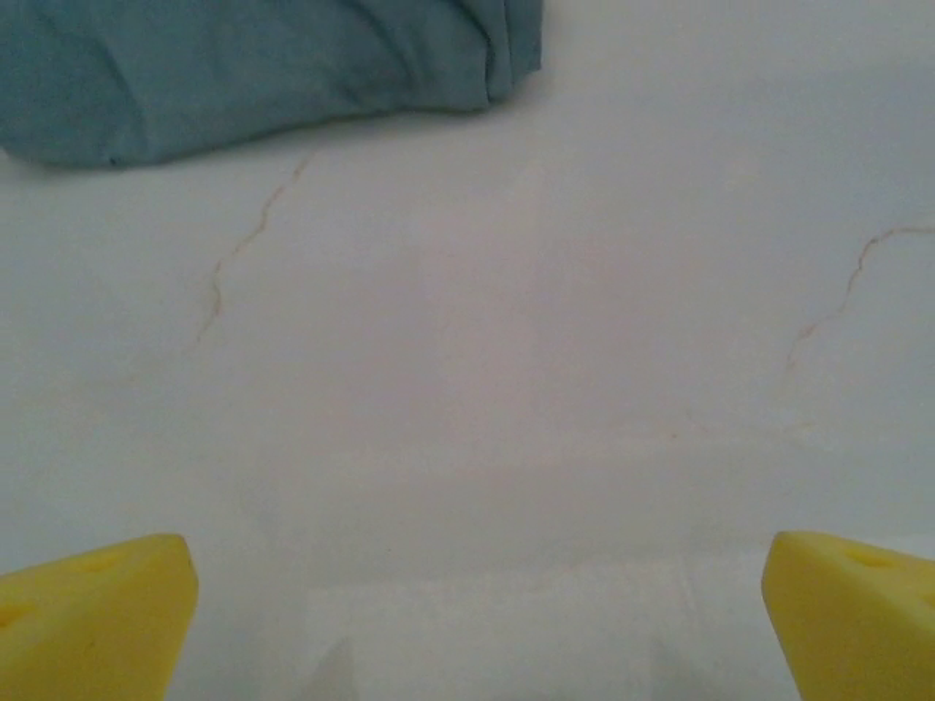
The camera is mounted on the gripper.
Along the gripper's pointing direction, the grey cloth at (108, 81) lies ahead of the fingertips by 17.0 centimetres.
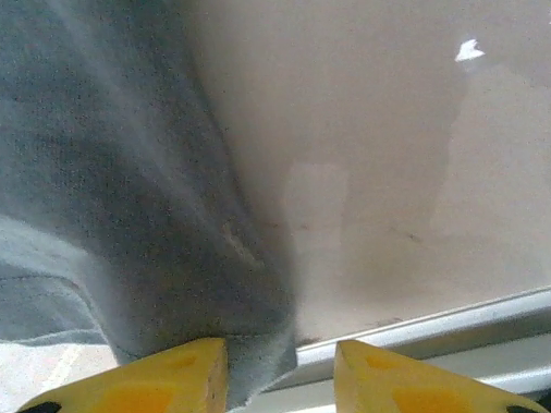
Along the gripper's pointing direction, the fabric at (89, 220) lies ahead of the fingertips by 0.5 centimetres.
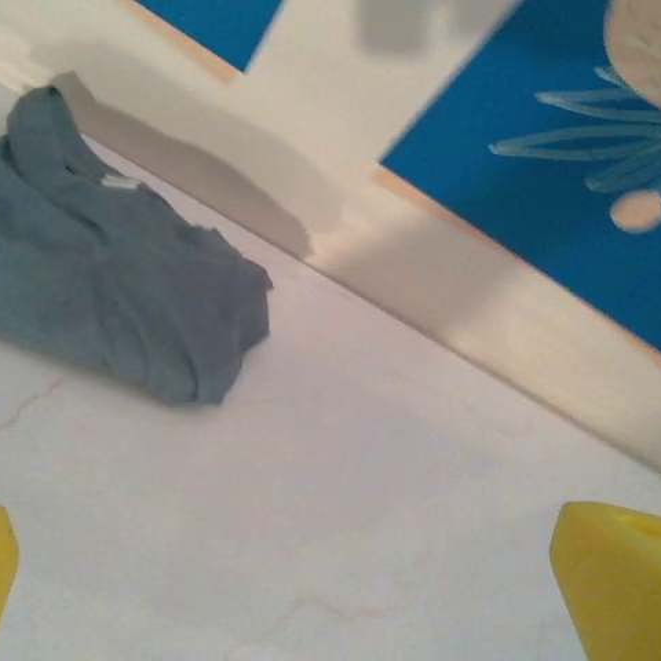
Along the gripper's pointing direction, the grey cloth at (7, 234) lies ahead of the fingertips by 24.0 centimetres.
